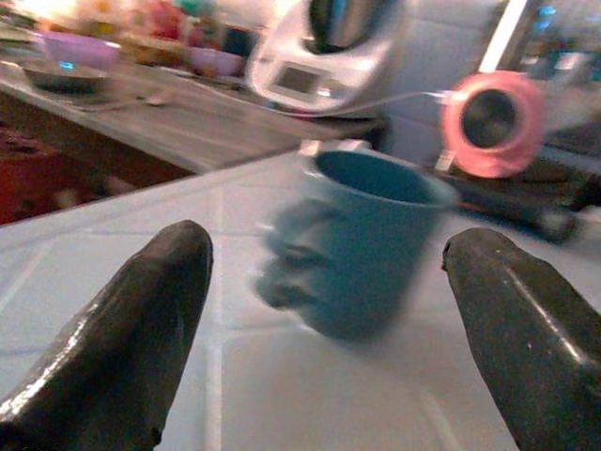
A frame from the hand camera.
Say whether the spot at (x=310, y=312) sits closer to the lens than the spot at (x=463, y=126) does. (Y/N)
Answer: Y
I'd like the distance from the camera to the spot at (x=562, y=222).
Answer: Depth: 411 millimeters.
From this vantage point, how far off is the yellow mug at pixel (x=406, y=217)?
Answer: I can't tell, because I don't see any yellow mug.
